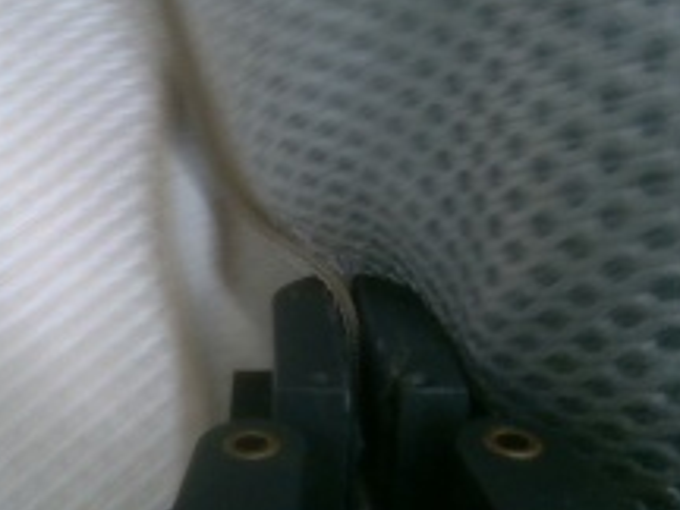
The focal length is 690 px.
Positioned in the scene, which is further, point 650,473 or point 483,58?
point 483,58

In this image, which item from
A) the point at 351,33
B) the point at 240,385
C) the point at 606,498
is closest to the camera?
the point at 606,498

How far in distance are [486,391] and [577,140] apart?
0.033 meters

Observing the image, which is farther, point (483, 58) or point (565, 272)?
point (483, 58)

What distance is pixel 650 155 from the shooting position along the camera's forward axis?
7.0cm

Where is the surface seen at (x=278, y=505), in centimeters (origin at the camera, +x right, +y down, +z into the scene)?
(-0.6, 2.2, 6.0)

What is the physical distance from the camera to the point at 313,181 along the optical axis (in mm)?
102

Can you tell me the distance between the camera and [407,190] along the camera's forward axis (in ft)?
0.321

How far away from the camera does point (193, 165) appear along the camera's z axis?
12.5cm

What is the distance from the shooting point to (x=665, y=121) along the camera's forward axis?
0.069 meters

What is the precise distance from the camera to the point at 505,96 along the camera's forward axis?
0.319 feet

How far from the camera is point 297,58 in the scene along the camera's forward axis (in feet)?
0.359

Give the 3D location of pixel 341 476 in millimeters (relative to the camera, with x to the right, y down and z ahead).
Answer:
(0, 25, 77)

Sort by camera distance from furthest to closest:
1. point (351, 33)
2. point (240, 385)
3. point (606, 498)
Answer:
point (351, 33)
point (240, 385)
point (606, 498)

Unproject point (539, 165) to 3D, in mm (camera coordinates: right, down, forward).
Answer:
(21, -10, 77)

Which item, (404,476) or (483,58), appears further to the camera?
(483,58)

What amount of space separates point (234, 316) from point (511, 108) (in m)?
0.059

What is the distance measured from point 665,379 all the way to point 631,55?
0.107ft

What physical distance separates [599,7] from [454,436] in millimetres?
49

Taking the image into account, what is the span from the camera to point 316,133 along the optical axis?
9.7 cm

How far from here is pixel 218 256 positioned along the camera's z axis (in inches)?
4.93

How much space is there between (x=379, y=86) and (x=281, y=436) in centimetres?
6.2

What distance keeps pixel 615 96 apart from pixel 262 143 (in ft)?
0.173
